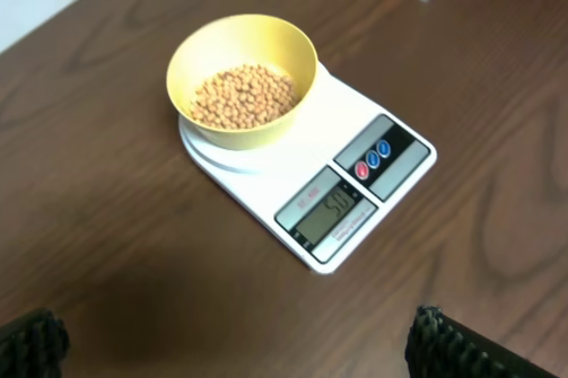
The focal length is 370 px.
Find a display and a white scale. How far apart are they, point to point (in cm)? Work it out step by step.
Display: pixel (335, 204), depth ≈ 29.6 cm
White scale: pixel (321, 184), depth ≈ 30.3 cm
Gap in the image plane ≈ 2.0 cm
Depth gap = 30.3 - 29.6 = 0.7 cm
Total distance = √(gap in the image plane² + depth gap²) = √(2.0² + 0.7²) = 2.1 cm
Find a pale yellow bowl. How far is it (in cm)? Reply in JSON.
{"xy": [248, 38], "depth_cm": 32.1}
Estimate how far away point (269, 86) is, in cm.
32.1
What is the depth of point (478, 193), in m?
0.30
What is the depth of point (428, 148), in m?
0.31
